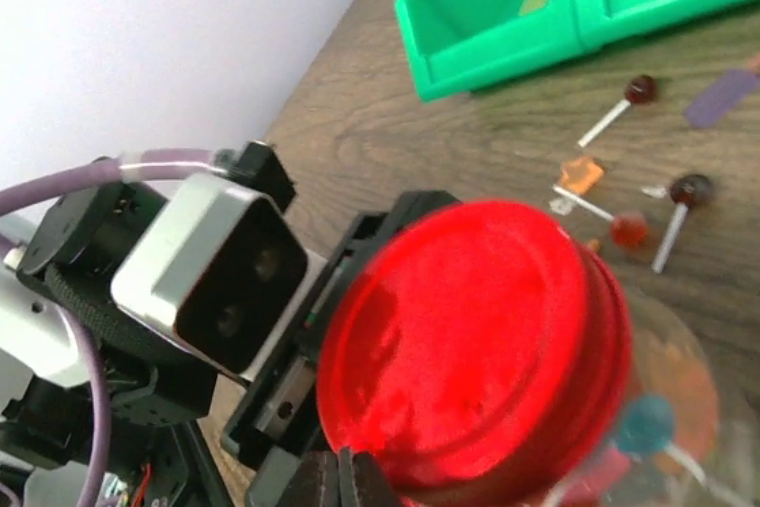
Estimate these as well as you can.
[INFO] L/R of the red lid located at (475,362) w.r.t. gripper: right
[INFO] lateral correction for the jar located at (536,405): right
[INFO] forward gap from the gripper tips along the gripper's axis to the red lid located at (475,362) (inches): 0.3
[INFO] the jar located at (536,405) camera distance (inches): 3.2
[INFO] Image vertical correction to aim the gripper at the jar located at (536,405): up
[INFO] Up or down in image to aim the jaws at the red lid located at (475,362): up
